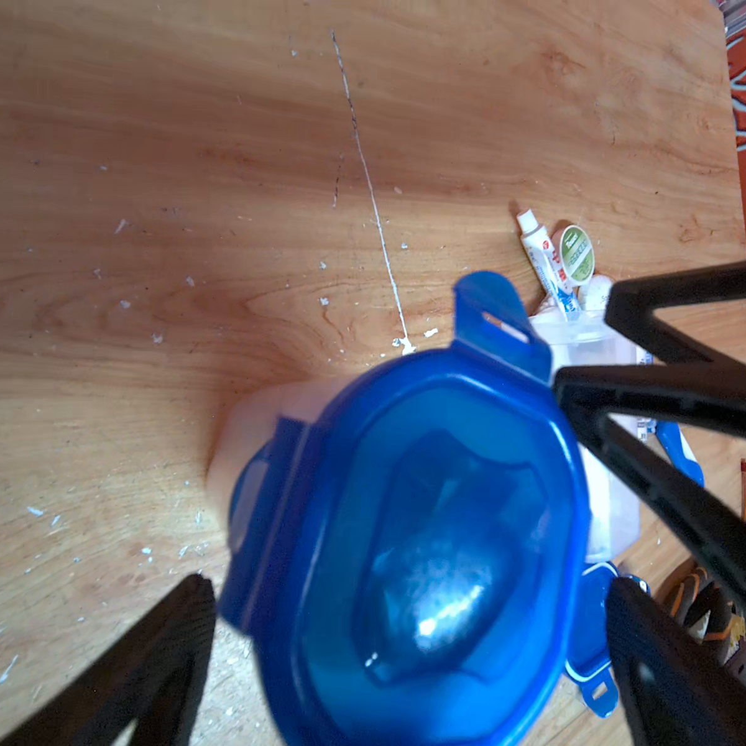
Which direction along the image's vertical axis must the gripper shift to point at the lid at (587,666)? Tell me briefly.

Down, as the camera sees it.

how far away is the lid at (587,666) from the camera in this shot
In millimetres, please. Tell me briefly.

Close to 320 mm.

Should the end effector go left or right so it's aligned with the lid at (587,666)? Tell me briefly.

Right, no doubt.

